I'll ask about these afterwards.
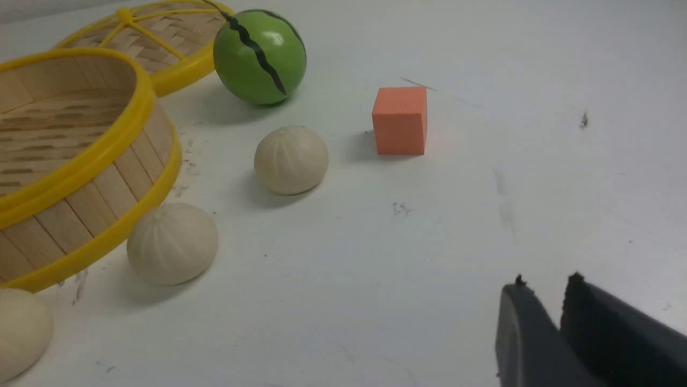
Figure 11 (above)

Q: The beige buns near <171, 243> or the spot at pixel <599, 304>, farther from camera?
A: The beige buns near <171, 243>.
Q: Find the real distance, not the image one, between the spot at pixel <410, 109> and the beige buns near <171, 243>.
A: Approximately 172 mm.
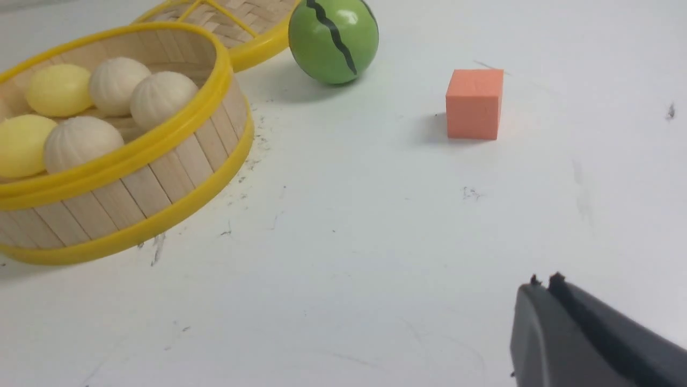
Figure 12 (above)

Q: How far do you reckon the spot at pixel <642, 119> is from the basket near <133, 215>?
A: Approximately 344 mm.
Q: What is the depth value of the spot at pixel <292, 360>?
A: Approximately 251 mm.
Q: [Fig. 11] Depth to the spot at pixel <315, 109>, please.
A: Approximately 412 mm.
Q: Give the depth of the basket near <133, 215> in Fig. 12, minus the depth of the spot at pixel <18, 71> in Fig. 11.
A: -101 mm.
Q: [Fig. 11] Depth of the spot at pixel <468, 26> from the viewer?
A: Approximately 471 mm.
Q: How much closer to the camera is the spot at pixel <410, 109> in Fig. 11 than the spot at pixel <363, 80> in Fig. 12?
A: 105 mm.
